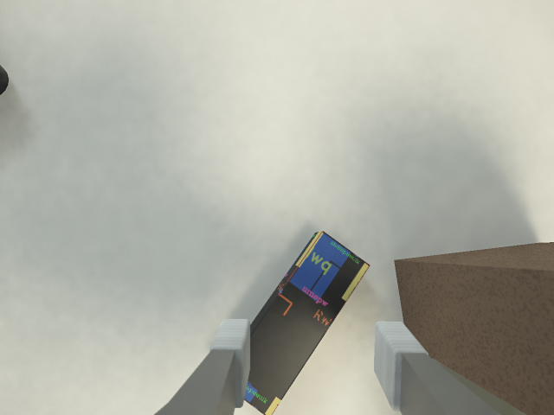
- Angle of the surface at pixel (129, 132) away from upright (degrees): 90 deg
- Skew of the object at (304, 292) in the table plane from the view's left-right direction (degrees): 54 deg
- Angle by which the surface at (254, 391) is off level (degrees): 0 deg
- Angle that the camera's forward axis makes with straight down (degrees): 9 deg
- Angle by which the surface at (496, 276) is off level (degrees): 90 deg
